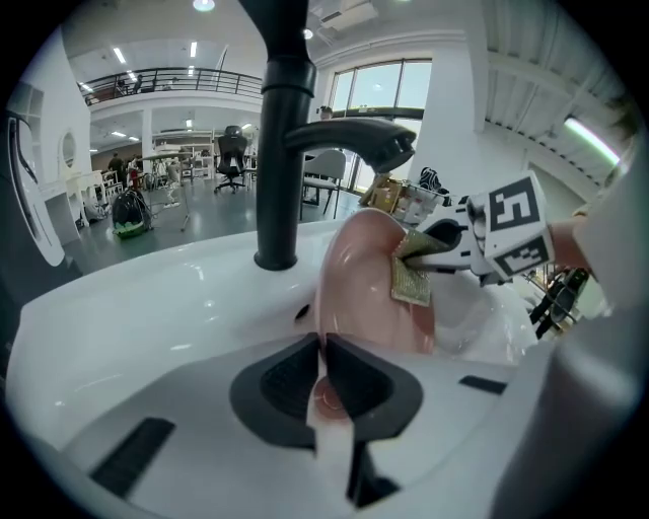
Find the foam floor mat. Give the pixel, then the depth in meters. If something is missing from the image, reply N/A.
N/A

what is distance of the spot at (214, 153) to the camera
about 3.48 m

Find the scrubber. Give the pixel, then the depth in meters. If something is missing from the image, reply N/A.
(411, 274), 0.22 m

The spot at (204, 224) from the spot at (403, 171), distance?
about 4.19 m

